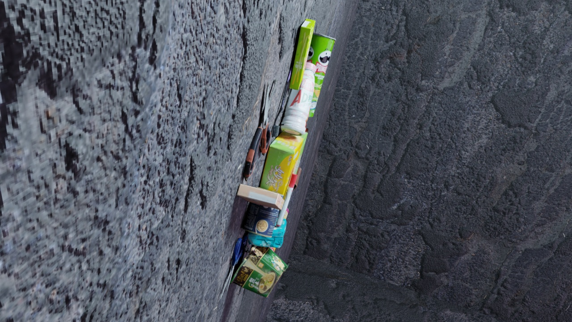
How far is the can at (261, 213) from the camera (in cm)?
101.8
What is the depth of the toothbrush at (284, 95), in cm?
100.9
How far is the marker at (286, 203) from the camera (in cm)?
108.0
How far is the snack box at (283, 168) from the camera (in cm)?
114.2
